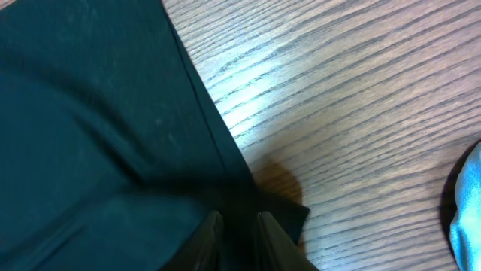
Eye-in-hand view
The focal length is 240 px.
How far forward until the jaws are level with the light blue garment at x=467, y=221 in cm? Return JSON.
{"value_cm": 4.2}

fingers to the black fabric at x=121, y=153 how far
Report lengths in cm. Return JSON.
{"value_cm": 14.1}

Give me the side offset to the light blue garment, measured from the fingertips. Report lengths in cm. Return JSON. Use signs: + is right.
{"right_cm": 14.0}

